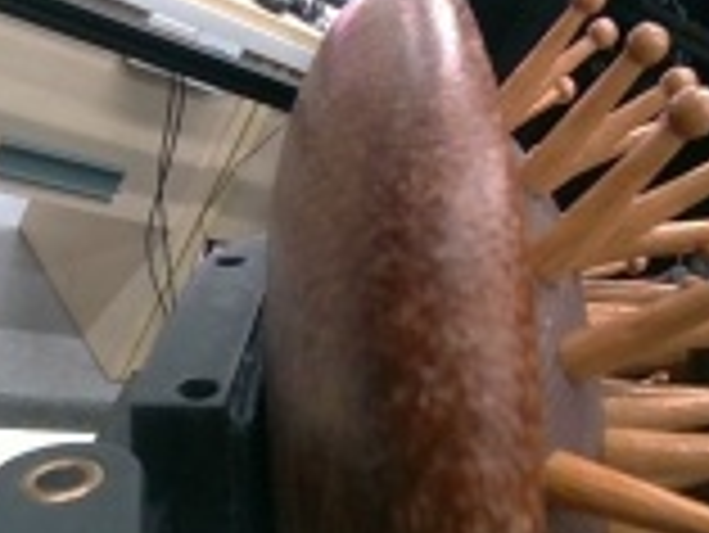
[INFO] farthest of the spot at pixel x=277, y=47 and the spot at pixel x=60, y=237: the spot at pixel x=60, y=237
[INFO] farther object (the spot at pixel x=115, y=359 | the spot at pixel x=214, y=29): the spot at pixel x=115, y=359
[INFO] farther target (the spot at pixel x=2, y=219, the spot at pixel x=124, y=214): the spot at pixel x=2, y=219
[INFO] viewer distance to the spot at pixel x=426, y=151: 0.07 meters
